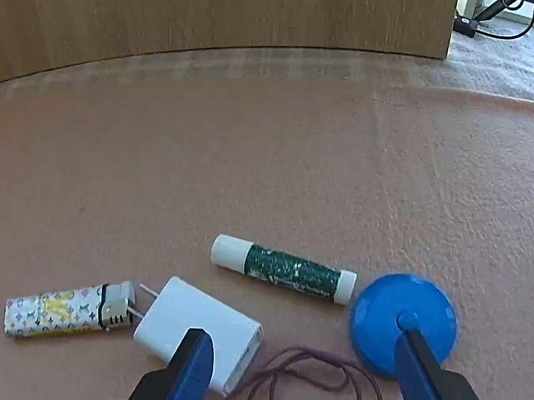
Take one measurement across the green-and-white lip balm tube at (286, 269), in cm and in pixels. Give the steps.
Physical span ≈ 7.0 cm
Endpoints: (212, 247), (353, 290)
Span in the image = √((353 - 212)² + (290 - 247)²) = 147 px
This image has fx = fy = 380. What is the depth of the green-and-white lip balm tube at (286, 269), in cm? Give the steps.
Distance from the camera = focal length · physical span / span in the image = 380 · 7.0 / 147 = 18.1 cm
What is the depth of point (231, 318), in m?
0.156
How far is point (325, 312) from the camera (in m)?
0.182
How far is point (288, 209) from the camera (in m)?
0.212
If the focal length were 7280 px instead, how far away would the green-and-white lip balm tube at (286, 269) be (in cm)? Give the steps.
Distance from the camera = focal length · physical span / span in the image = 7280 · 7.0 / 147 = 346.7 cm
